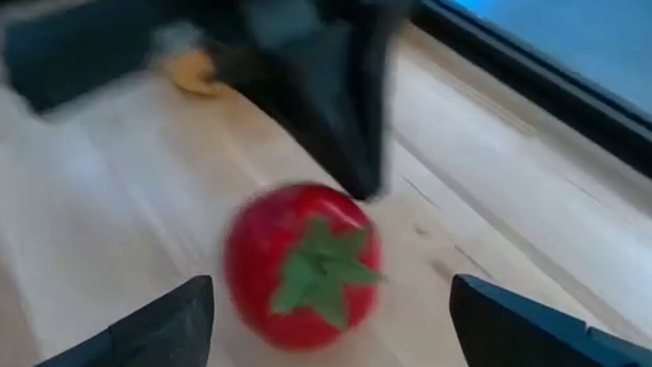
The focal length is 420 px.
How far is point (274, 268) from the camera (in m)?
0.146
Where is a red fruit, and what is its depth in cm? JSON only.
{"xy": [302, 248], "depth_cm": 14.6}
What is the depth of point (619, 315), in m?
0.191
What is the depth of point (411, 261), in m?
0.212
